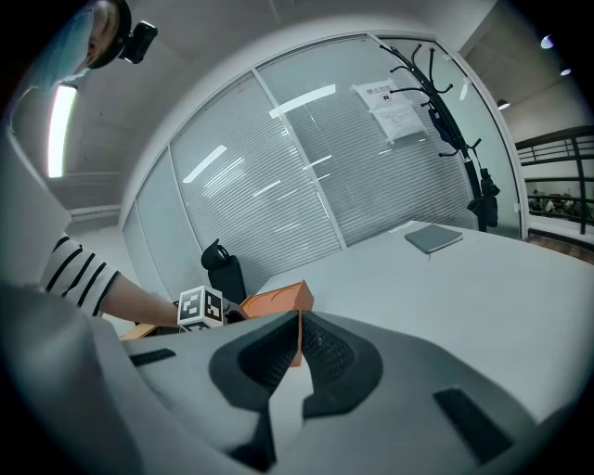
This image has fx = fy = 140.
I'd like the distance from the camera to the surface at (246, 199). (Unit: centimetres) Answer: 92.4cm
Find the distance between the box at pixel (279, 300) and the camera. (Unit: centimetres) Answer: 41.2cm
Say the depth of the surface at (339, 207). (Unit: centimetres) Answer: 83.0cm
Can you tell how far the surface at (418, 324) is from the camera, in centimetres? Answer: 19.2cm
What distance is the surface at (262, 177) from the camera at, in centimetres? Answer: 87.4cm
